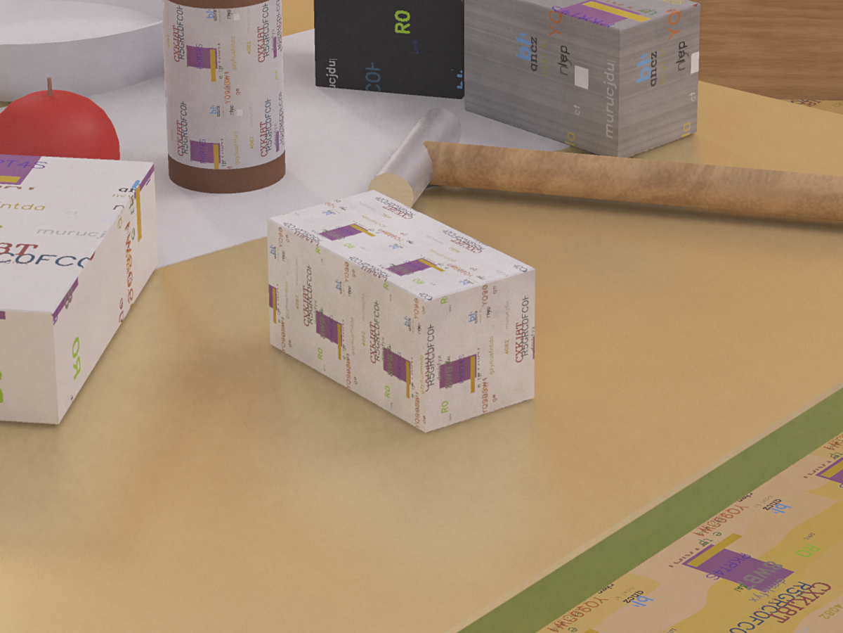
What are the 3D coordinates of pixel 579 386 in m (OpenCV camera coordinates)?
(0.079, 0.035, 1.622)

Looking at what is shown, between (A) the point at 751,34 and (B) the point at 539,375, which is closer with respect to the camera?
(B) the point at 539,375

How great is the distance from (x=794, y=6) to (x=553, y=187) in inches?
105.03

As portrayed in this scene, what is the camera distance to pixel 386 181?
5.982ft

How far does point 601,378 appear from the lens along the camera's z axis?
1.630 meters

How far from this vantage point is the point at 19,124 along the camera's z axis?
5.910 ft

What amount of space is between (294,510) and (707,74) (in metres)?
3.067

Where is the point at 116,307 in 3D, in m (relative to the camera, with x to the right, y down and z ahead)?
(-0.157, -0.005, 1.683)

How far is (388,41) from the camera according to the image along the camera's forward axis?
2009 mm

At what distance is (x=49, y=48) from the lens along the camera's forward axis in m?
1.980

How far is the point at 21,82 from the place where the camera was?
200.0 centimetres

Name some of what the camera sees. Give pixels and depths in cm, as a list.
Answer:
- hammer [596, 176]: 183.7 cm

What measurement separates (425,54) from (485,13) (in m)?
0.066

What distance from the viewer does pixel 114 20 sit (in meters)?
2.147

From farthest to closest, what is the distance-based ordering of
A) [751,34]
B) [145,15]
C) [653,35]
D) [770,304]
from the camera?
[751,34] > [145,15] > [653,35] > [770,304]

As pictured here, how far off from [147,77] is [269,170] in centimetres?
20.3

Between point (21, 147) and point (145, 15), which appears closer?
point (21, 147)

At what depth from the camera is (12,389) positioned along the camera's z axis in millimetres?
1580
